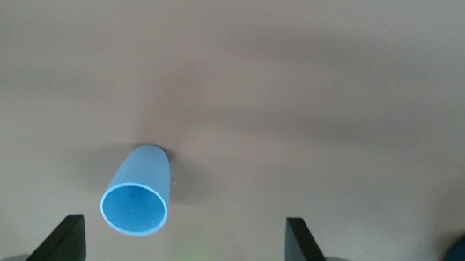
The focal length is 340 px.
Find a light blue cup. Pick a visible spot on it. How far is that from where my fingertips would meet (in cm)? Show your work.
Where the fingertips would meet: at (188, 225), depth ~ 16.4 cm
Light blue cup: at (135, 201), depth ~ 44.6 cm
Ahead = object depth - fingertip depth = 44.6 - 16.4 = 28.2 cm
Right of the fingertips ~ -8.8 cm
Down from the fingertips ~ 7.2 cm
Distance = sqrt(ahead**2 + right**2 + down**2) = sqrt(28.2**2 + (-8.8)**2 + 7.2**2) = 30.4 cm
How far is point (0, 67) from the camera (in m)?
0.435
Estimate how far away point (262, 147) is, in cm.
47.7
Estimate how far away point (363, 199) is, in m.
0.515
